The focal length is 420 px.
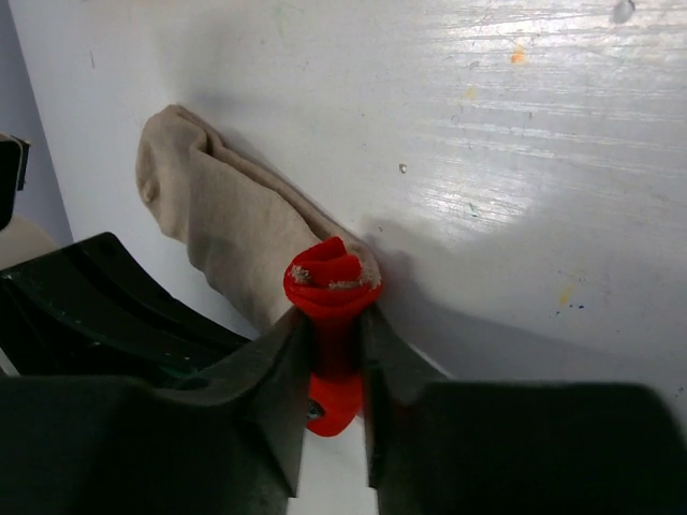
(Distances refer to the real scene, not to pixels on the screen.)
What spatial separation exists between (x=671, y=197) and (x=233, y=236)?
0.16 meters

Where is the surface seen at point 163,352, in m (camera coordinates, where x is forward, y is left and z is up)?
(0.160, 0.072, -0.037)

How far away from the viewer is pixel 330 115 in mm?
142

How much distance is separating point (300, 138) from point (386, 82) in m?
0.05

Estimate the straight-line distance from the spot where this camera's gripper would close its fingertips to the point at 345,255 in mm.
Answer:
23

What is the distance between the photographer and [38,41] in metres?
0.38

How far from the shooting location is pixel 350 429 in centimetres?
18.8

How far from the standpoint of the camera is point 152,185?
0.755ft

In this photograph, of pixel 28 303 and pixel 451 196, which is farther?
pixel 28 303

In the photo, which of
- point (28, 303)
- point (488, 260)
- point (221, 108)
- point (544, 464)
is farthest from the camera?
point (221, 108)

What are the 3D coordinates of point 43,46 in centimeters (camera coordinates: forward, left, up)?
(36.8, 27.2, 18.4)

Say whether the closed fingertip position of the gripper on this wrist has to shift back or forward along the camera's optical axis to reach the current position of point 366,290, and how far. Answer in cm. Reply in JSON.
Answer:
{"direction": "back", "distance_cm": 1.9}

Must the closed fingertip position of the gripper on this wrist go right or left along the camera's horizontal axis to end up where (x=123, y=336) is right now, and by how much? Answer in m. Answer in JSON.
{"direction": "left", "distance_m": 0.081}

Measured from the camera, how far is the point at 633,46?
3.13 inches

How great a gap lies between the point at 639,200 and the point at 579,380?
47mm

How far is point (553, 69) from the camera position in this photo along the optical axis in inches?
3.55

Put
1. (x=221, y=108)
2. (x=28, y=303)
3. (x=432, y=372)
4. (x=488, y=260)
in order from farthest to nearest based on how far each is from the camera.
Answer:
1. (x=221, y=108)
2. (x=28, y=303)
3. (x=488, y=260)
4. (x=432, y=372)

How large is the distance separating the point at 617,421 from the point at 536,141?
79mm

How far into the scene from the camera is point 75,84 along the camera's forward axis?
13.15 inches

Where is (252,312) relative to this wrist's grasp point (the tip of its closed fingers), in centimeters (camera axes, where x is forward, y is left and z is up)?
(4.6, 4.0, -0.8)

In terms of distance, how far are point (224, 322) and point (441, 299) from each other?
6.48 inches

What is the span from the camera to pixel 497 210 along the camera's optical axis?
0.357 ft

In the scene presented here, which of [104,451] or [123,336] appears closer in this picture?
[104,451]

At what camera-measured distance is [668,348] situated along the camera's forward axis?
0.293 feet

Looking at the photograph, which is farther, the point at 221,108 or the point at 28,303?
the point at 221,108

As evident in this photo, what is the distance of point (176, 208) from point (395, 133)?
14.4 cm

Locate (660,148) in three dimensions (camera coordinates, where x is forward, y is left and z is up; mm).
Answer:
(81, -60, 21)
